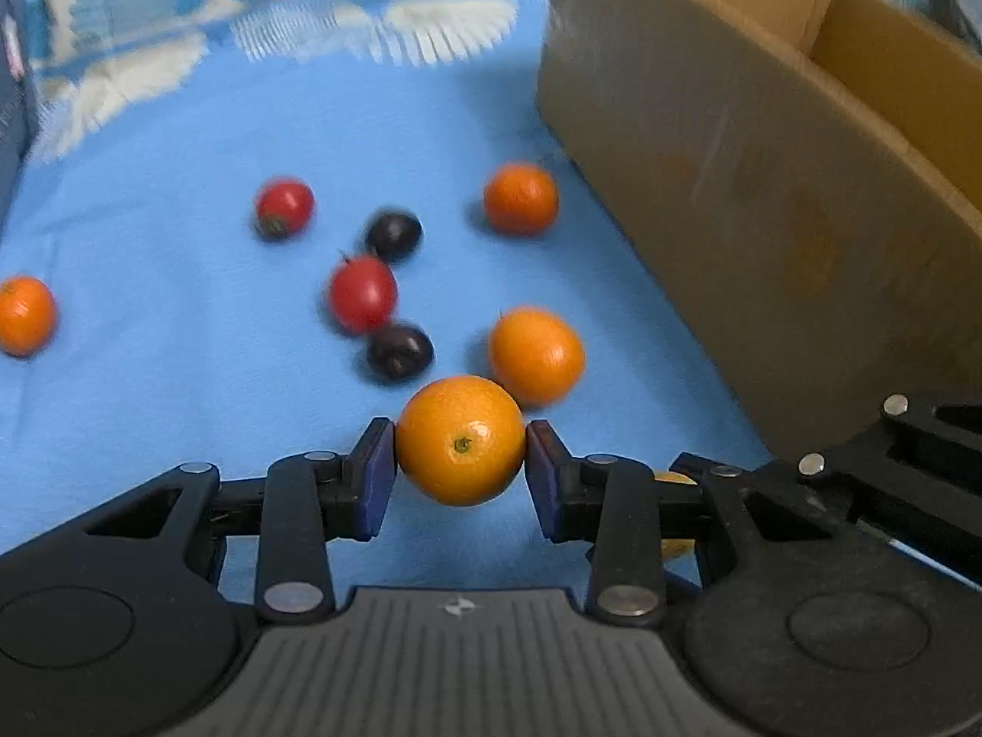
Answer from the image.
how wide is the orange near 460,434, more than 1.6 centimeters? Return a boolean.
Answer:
True
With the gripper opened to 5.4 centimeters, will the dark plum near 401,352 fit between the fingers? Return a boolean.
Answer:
True
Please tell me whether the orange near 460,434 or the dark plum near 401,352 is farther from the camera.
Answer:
dark plum
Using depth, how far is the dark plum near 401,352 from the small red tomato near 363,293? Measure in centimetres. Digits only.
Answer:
3.4
